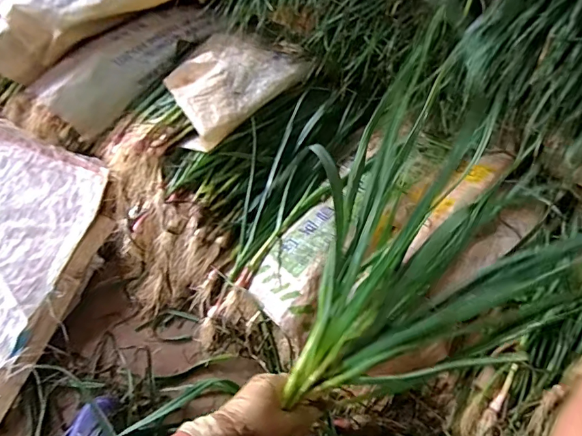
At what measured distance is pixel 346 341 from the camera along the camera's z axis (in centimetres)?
43.1

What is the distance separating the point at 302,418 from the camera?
1.462ft

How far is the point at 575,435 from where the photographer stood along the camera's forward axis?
316mm

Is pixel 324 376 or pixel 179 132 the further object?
pixel 179 132

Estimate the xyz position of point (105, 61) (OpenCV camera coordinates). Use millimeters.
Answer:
(-370, -313, 863)

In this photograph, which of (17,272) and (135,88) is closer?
(17,272)

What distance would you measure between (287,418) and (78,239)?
542mm

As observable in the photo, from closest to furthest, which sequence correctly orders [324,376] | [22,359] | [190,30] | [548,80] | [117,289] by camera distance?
[324,376] → [548,80] → [22,359] → [117,289] → [190,30]

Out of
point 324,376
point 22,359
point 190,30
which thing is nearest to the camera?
point 324,376

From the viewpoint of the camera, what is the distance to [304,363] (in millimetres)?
431

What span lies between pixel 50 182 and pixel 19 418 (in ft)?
1.330

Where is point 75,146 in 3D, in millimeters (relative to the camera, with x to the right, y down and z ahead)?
(-437, -146, 878)

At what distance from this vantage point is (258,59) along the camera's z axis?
0.821 m

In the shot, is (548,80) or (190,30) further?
(190,30)

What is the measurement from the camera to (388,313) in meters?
0.440

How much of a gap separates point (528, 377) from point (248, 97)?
2.082ft

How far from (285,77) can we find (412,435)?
2.125 ft

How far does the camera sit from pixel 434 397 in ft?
2.144

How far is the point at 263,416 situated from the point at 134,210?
18.87 inches

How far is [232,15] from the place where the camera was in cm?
80.5

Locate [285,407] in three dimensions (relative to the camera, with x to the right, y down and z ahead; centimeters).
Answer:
(-0.5, 19.3, 43.3)

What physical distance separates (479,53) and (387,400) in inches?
21.47

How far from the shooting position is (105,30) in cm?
88.5
